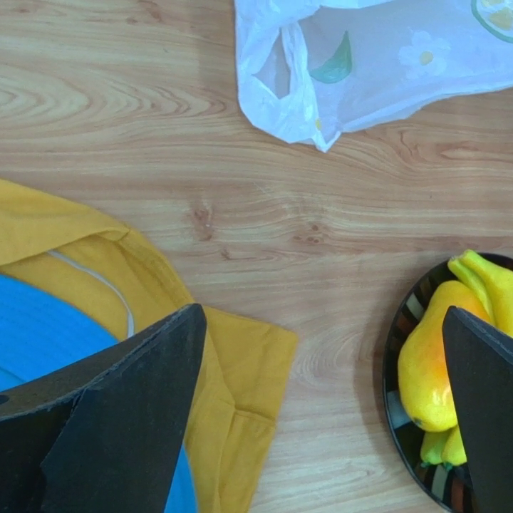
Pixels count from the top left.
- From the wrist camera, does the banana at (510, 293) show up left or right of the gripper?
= right
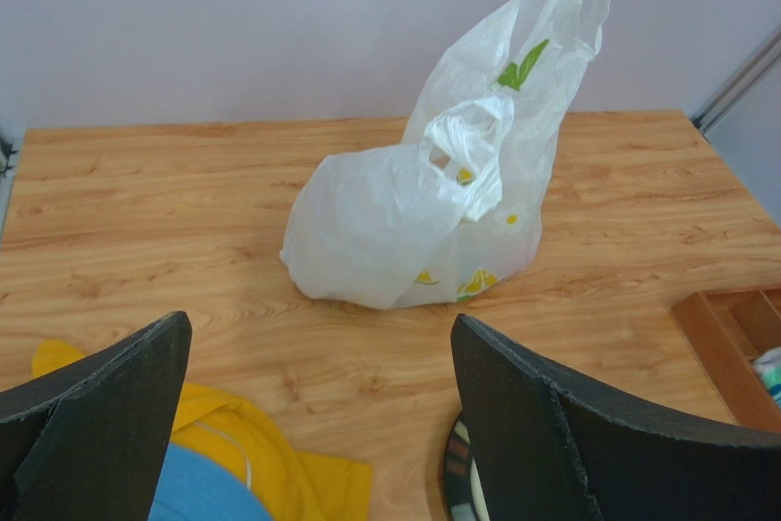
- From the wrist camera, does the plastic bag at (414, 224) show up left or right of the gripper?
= right
